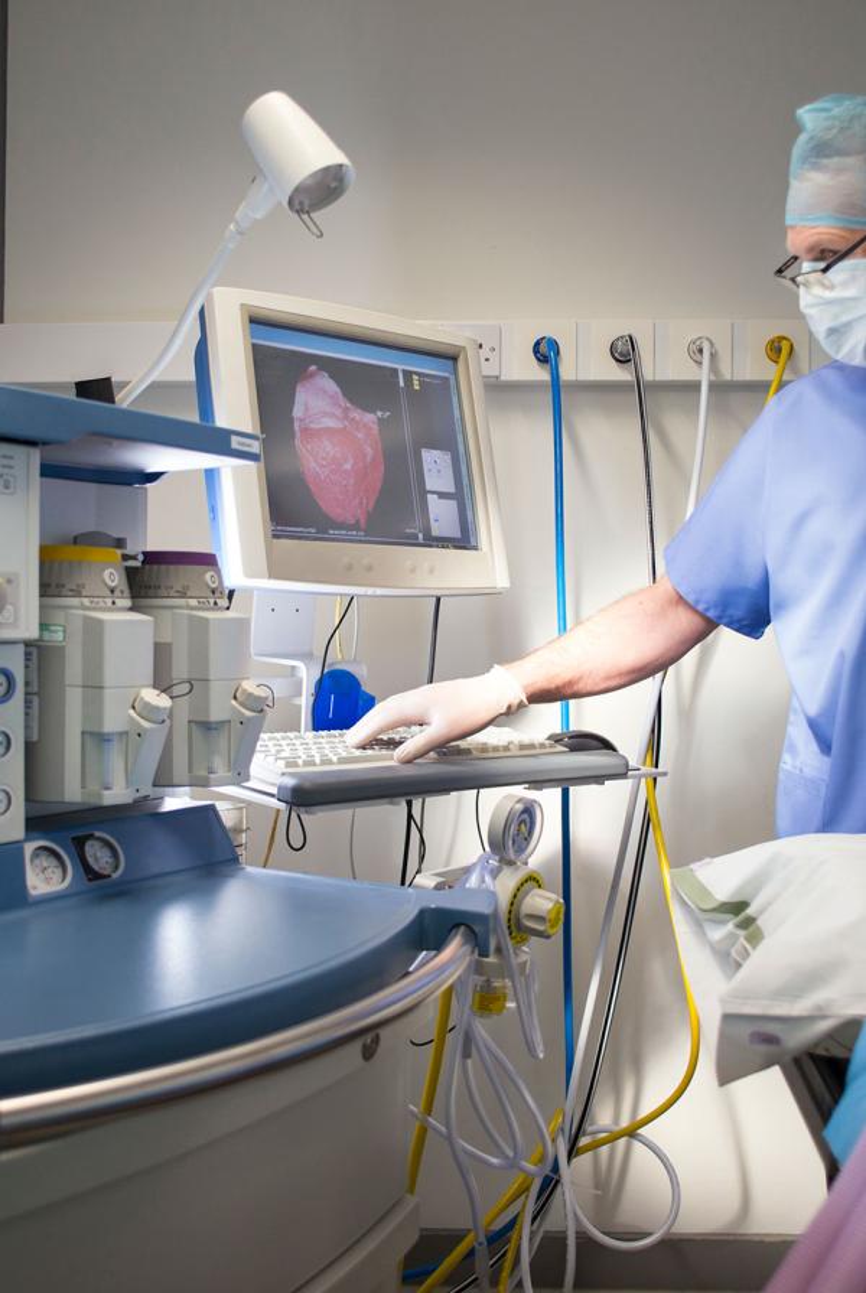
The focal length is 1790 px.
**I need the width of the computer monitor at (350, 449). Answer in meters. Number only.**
0.42

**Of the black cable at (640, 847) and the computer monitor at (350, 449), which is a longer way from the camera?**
black cable

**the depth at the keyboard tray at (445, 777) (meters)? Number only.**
2.01

